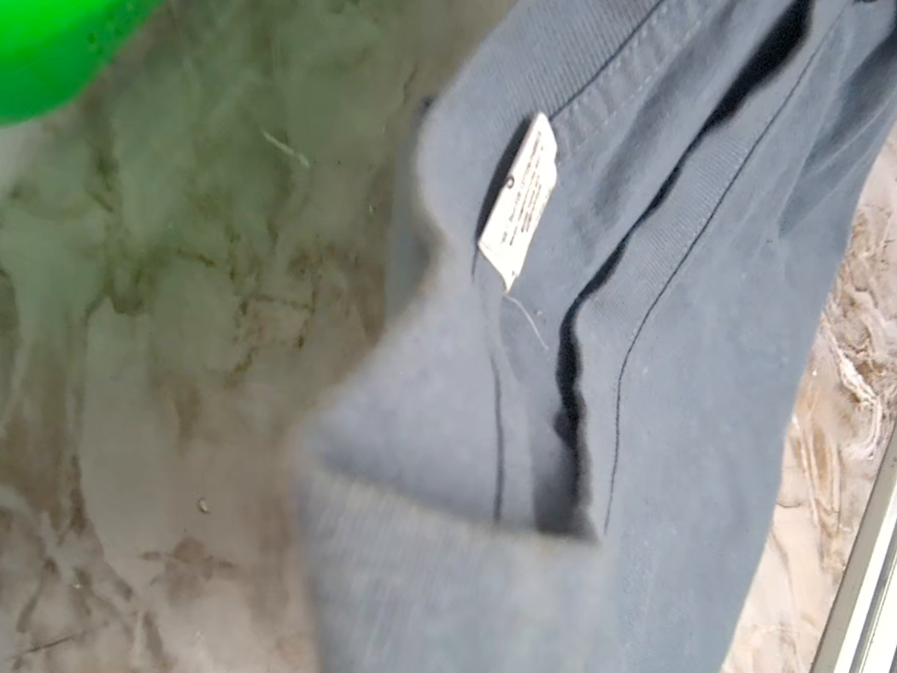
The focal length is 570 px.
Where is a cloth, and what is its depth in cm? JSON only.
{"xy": [572, 336], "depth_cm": 17.7}
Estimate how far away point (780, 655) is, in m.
0.264
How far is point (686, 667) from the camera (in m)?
0.223
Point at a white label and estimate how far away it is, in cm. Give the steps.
Position in the image: (519, 197)
Edges: (495, 267), (551, 126)
Size in pixels = √((551 - 495)² + (267 - 126)²) = 152 px
True size ≈ 3.0 cm
Distance from the camera = focal length × true size / size in pixels = 570 × 3.0 / 152 = 11.2 cm
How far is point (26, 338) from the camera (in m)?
0.151
